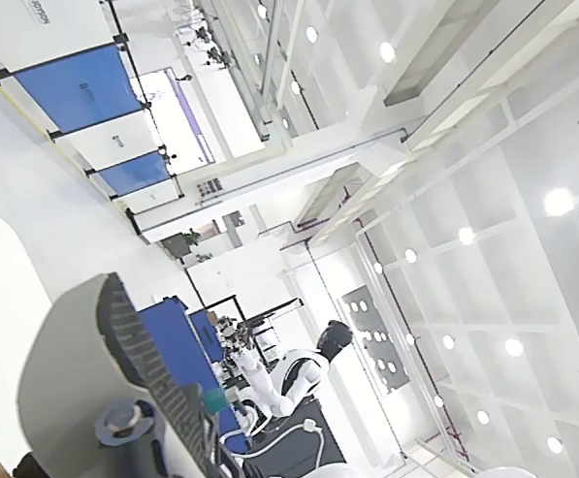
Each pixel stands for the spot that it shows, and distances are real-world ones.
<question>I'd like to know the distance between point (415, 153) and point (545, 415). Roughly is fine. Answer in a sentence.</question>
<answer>In the real scene, point (415, 153) and point (545, 415) are separated by 4.0 meters, point to point.</answer>
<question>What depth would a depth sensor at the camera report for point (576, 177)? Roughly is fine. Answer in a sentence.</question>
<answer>The camera sees point (576, 177) at a depth of 4.2 meters.</answer>
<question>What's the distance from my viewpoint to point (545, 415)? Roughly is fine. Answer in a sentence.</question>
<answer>The range from the camera to point (545, 415) is 5.5 meters.</answer>
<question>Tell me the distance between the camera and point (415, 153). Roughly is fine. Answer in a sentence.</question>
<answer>From the viewpoint of this photo, point (415, 153) is 6.2 meters away.</answer>
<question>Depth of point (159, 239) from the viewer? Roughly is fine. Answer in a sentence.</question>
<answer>From the look of it, point (159, 239) is 7.4 meters from the camera.</answer>
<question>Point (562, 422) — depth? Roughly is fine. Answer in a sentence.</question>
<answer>From the look of it, point (562, 422) is 5.3 meters from the camera.</answer>
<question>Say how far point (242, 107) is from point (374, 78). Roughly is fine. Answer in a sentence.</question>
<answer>Measured in 3D, the distance from point (242, 107) to point (374, 78) is 2.6 meters.</answer>
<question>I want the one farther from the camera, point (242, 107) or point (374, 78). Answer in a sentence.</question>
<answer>Of point (242, 107) and point (374, 78), the more remote from the camera is point (242, 107).</answer>
